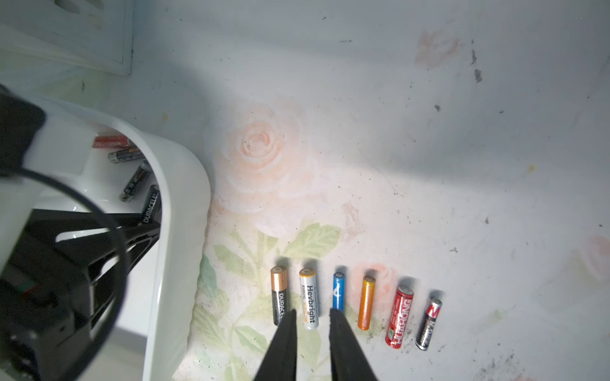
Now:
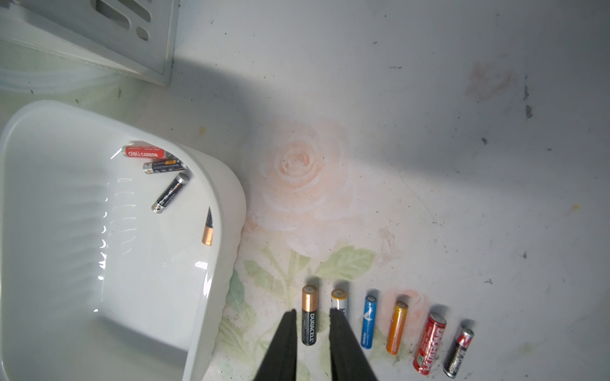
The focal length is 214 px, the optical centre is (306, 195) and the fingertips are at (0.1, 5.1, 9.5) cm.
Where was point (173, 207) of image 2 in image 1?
[139, 194]
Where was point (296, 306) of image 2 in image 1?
[267, 289]
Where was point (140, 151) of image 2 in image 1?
[104, 141]
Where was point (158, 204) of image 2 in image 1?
[124, 193]
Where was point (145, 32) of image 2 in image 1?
[98, 21]
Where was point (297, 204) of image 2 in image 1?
[261, 184]
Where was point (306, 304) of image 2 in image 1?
[275, 284]
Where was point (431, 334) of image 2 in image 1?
[399, 307]
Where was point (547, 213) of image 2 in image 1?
[505, 177]
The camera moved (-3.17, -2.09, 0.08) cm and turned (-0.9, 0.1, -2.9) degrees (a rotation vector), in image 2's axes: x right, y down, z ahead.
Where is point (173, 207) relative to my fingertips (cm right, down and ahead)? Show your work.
Match in image 1: (139, 194)
Lens distortion: small
With the camera's turn undone = (139, 194) rotated by (0.9, -0.1, 2.9) degrees = (139, 182)
Disparity in x = 139 - 173 = -34 px
Pixels from centre = 139 - 306 = -167 px
Depth = (focal length · move right - pixels from centre · move ahead) / disparity = (214 · (-3.17) - (-167) · 0.08) / (-34) = (-678.38 - (-13.36)) / (-34) = -665.02 / (-34) = 19.6 cm
Right of the camera = (x - centre x) · depth / focal length = (173 - 306) · 19.6 / 214 = -12.2 cm
Down from the camera = (y - centre y) · depth / focal length = (207 - 195) · 19.6 / 214 = 1.1 cm
From the fingertips = (right, down, depth) - fingertips = (-12.2, 1.1, 19.6) - (0.1, 5.1, 9.5) = (-12.3, -4.0, 10.1) cm
Between the fingers? no
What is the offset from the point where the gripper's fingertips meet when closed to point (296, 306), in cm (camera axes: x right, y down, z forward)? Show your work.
Match in image 1: (267, 289)
Lens distortion: small
With the camera's turn undone = (267, 289) rotated by (0.9, -0.1, 2.9) degrees = (262, 283)
Disparity in x = 262 - 296 = -34 px
Pixels from centre = 262 - 306 = -44 px
Depth = (focal length · move right - pixels from centre · move ahead) / disparity = (214 · (-3.17) - (-44) · 0.08) / (-34) = (-678.38 - (-3.52)) / (-34) = -674.86 / (-34) = 19.8 cm
Right of the camera ≈ -0.9 cm
Down from the camera ≈ 9.6 cm
From the fingertips = (right, down, depth) - fingertips = (-0.9, 9.6, 19.8) - (0.1, 5.1, 9.5) = (-1.0, 4.5, 10.3) cm
Between the fingers? no
